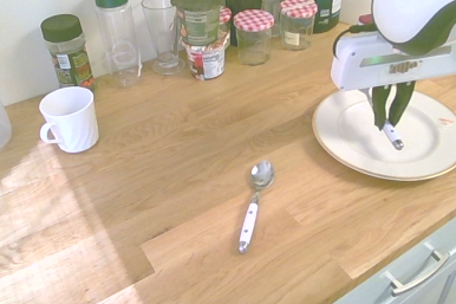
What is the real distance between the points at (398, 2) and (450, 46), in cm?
23.6
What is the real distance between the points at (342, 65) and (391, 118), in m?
0.160
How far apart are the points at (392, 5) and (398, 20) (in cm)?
1.7
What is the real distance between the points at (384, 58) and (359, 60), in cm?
3.7
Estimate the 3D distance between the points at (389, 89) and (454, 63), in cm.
9.8
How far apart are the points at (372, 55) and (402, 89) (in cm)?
9.3
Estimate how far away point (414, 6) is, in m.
0.455
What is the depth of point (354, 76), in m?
0.656
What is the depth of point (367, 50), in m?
0.632
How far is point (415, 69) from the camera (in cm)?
66.9
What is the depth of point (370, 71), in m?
0.656
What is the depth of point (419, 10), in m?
0.452
